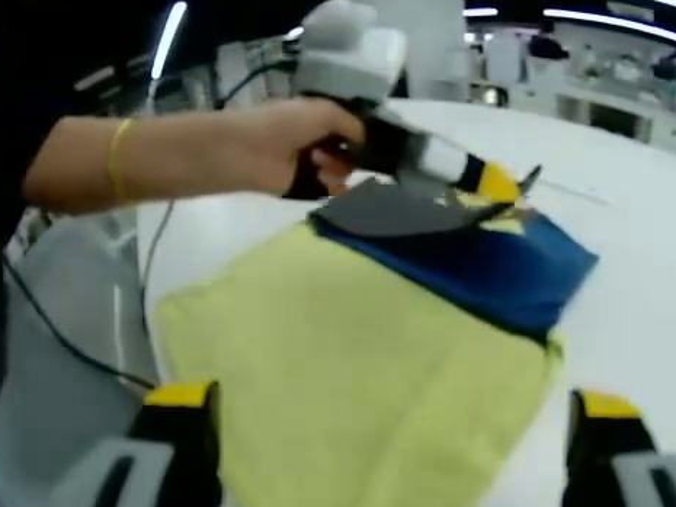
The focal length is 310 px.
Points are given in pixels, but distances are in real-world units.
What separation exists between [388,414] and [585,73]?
541.8cm

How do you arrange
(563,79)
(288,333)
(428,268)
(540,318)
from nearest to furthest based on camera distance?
(540,318) → (288,333) → (428,268) → (563,79)

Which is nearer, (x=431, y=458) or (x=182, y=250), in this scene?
(x=431, y=458)

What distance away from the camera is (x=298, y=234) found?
1.302 ft

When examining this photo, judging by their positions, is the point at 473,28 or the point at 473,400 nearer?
the point at 473,400

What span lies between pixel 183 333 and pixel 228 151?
0.688 feet

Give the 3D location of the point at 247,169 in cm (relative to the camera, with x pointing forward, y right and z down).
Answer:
(17.3, -5.5, -4.9)

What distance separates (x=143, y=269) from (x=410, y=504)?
466 mm

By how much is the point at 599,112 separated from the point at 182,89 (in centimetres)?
585.3

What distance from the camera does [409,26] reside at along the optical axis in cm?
226.2

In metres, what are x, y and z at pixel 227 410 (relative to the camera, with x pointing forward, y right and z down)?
(0.206, -0.090, 0.121)

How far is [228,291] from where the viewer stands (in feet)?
1.074

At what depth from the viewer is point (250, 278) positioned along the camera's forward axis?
33.9cm

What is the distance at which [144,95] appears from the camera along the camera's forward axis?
12.759 ft

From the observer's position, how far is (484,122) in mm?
766

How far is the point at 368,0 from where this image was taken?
2223mm

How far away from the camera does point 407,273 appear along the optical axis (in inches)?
11.48

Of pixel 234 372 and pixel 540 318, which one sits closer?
pixel 540 318

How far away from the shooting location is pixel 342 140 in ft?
0.597

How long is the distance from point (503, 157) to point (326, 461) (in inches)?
22.88

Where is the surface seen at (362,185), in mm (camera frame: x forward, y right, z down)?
(474, 38, -108)

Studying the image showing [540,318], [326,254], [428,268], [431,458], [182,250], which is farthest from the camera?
[182,250]

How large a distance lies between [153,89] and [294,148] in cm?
557.4
